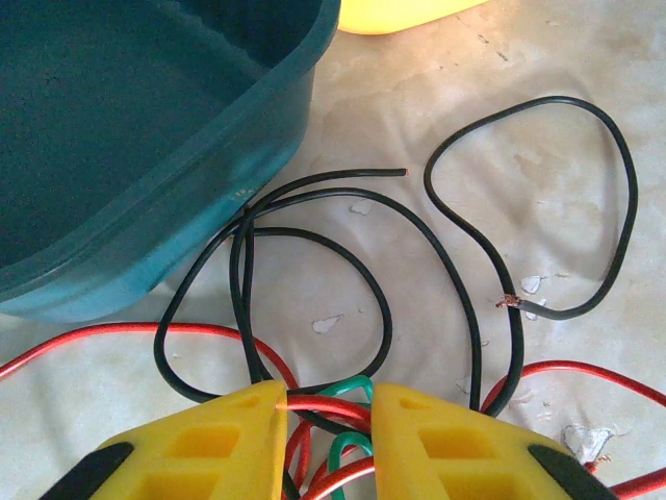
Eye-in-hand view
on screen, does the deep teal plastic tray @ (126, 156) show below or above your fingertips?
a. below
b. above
b. above
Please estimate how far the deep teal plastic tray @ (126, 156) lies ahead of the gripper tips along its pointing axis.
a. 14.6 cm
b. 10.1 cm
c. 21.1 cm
b. 10.1 cm
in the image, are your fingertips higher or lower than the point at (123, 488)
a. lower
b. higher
b. higher
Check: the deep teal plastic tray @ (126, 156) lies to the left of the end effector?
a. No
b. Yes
b. Yes
